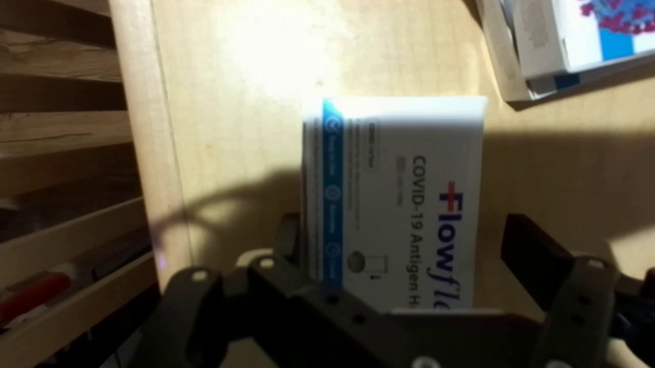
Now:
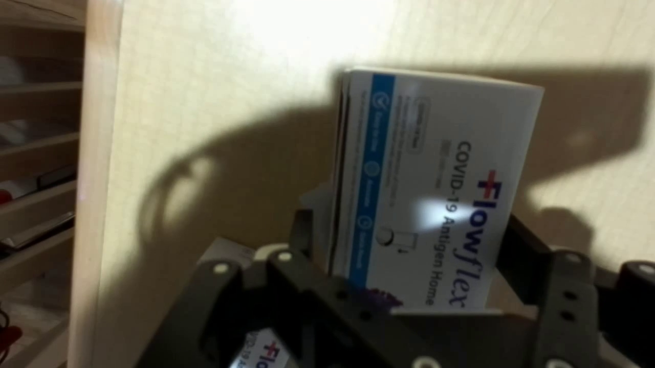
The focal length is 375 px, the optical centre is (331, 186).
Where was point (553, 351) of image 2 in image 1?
on the gripper
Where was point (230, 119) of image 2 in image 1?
out of view
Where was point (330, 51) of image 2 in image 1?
out of view
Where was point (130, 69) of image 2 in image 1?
out of view
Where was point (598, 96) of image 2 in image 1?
out of view
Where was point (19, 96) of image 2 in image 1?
[43, 79]
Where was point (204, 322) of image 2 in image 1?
on the gripper
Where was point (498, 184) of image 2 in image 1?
moved
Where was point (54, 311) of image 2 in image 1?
out of view
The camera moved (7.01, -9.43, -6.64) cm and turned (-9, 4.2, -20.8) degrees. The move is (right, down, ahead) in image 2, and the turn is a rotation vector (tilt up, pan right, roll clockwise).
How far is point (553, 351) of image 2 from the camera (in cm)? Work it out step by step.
Same point in image 1: it moves with the camera, so can't triangulate
Depth by eye ≈ 7.3 cm
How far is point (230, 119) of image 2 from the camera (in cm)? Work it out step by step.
Same point in image 1: out of view, so can't triangulate
Depth by eye ≈ 19.7 cm
